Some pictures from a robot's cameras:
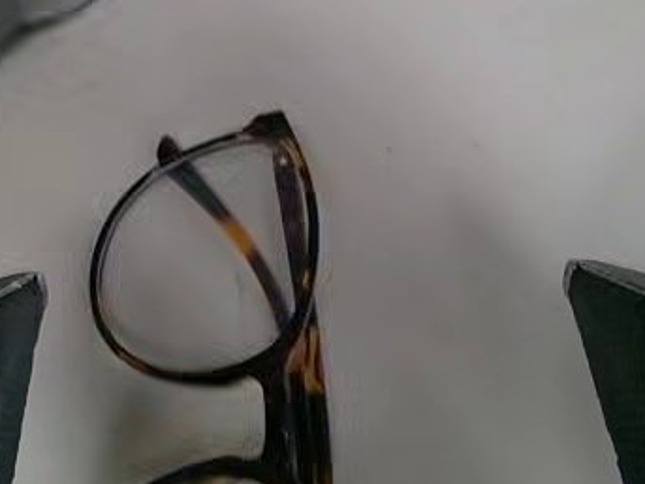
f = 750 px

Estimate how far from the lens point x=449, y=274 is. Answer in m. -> 0.171
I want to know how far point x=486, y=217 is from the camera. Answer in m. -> 0.179
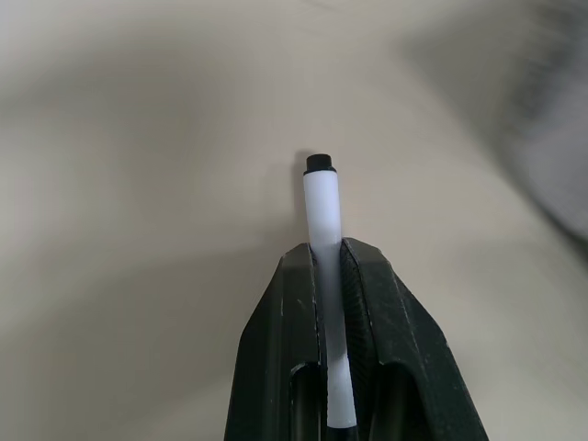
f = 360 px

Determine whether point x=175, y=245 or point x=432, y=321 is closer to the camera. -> point x=432, y=321
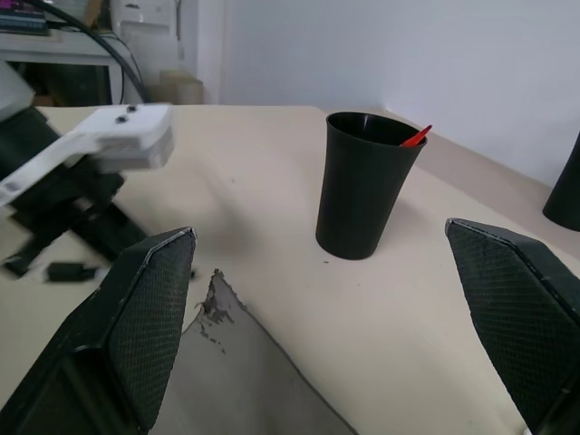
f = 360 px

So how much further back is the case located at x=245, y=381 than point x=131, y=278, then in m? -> 0.142
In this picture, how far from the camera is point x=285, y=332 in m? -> 0.247
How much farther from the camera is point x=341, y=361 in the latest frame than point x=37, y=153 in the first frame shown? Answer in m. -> 0.076
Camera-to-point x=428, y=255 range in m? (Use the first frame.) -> 0.171
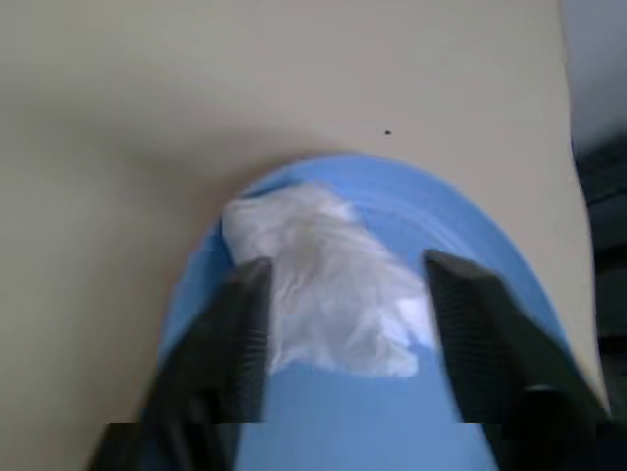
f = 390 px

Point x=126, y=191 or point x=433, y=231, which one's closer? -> point x=126, y=191
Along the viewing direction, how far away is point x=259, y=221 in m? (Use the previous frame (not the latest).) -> 0.360
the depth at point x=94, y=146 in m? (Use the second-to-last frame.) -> 0.190
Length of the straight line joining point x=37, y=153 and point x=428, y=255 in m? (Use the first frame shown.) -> 0.089
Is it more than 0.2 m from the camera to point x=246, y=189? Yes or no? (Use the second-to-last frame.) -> Yes
